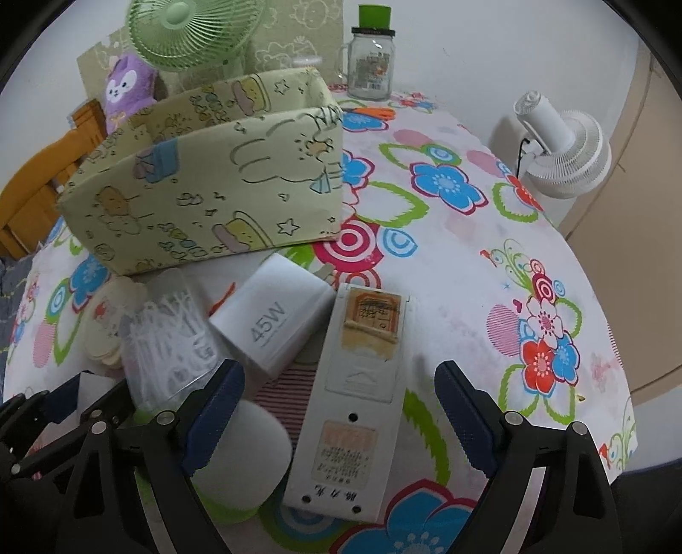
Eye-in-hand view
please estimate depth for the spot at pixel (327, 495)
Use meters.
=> 0.09 m
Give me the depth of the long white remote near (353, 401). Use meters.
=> 0.11 m
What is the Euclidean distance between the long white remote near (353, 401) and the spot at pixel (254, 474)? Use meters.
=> 0.06 m
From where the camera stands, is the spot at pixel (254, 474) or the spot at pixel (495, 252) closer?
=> The spot at pixel (254, 474)
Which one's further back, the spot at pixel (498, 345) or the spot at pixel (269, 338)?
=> The spot at pixel (498, 345)
